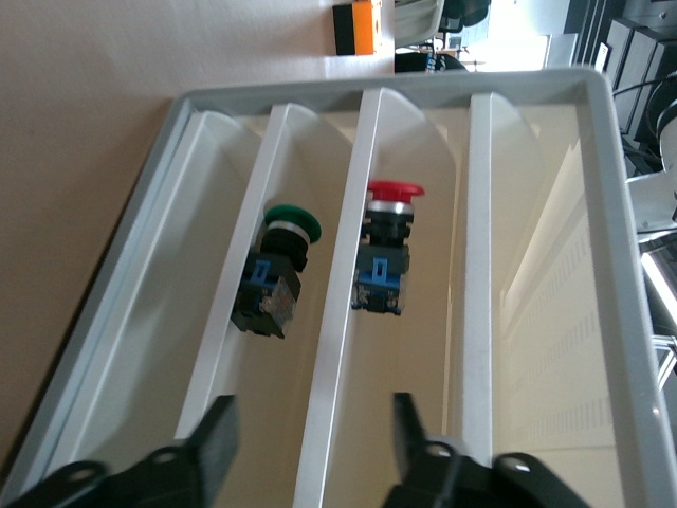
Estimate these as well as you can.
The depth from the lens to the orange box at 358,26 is 25.6 inches.
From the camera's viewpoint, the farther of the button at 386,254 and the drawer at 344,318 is the button.
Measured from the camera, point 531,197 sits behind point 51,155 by 3.9 inches.
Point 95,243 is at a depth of 9.6 inches.
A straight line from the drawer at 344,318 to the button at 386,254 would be 2.0 inches long.
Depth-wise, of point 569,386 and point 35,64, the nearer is point 35,64.
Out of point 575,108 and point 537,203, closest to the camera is point 575,108.
